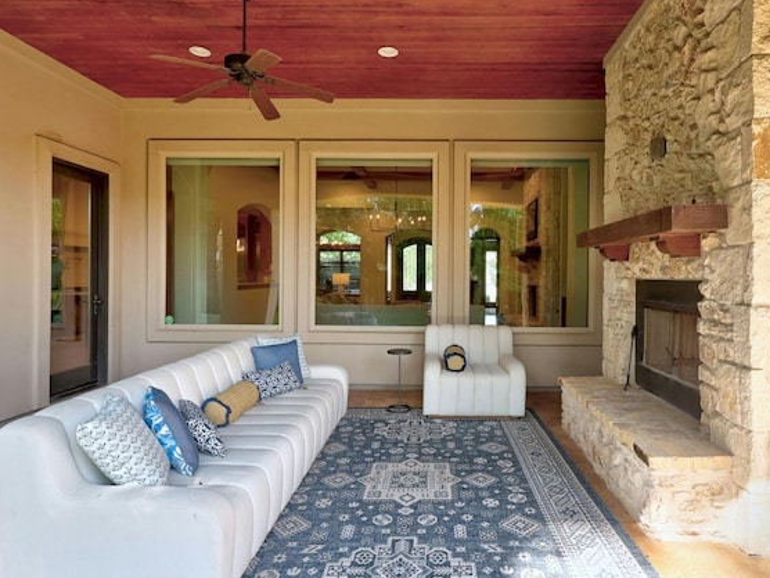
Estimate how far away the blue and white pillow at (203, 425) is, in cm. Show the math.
Endpoints: (187, 399), (216, 456)
True span: about 31.7 cm
Span in the image = sqrt((216 - 187)^2 + (456 - 399)^2) = 64 px
Focal length: about 540 px
Depth = focal length * true span / span in the image = 540 * 31.7 / 64 = 267.5 cm
